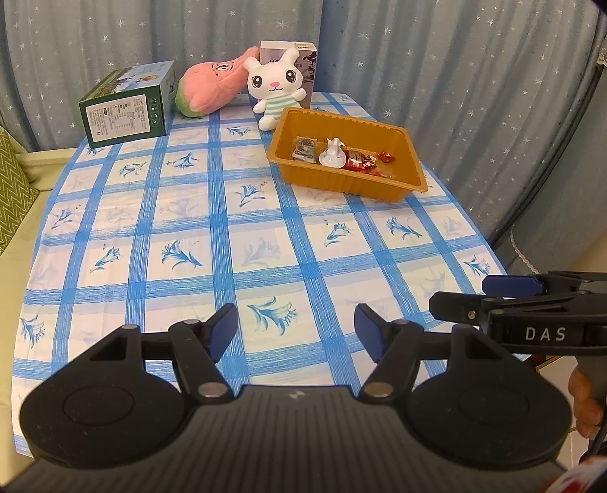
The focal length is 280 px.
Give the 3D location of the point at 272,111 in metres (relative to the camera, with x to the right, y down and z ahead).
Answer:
(-0.054, -0.284, 0.581)

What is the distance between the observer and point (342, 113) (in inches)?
28.72

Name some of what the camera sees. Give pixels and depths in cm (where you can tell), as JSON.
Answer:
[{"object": "tabletop", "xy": [227, 235], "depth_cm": 40.6}, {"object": "flat printed packet", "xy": [305, 148], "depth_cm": 53.0}, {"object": "zigzag cushion", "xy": [13, 189]}, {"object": "single amber plastic tray", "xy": [341, 186], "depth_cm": 47.7}]

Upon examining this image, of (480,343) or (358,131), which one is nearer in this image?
(480,343)

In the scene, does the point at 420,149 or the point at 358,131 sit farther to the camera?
the point at 420,149

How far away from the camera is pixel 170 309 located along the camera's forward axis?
32.0 cm

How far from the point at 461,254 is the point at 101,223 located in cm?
61.2

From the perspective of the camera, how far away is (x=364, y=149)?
592mm

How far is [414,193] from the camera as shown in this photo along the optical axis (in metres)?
0.525

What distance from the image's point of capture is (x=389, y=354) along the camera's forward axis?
0.076 meters

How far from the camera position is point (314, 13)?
63.0 centimetres

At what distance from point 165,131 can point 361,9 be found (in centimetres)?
67.8

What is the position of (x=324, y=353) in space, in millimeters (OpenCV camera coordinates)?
(33, 130, 309)

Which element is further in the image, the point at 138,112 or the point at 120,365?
the point at 138,112

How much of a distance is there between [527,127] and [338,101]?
0.875m

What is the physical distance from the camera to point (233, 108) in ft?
2.253

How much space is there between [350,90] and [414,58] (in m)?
0.253

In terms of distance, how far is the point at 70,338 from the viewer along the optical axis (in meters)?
0.263
